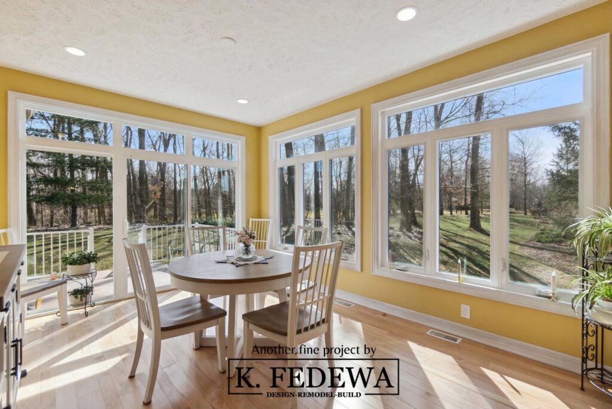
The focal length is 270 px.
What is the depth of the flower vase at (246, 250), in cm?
261.1
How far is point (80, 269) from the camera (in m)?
3.289
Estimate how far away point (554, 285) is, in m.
2.287
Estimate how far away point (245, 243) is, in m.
2.576
